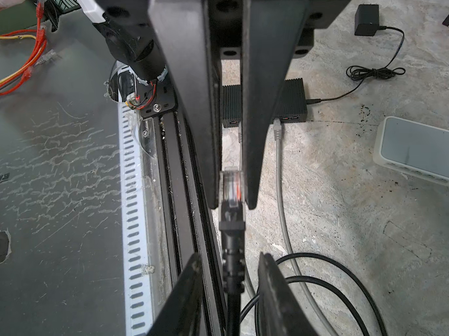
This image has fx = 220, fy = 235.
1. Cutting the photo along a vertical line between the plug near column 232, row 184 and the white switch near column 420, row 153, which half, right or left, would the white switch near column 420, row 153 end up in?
right
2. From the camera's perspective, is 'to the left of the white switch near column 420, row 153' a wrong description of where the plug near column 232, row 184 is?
no
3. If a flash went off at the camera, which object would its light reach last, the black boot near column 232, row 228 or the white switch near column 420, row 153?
the white switch
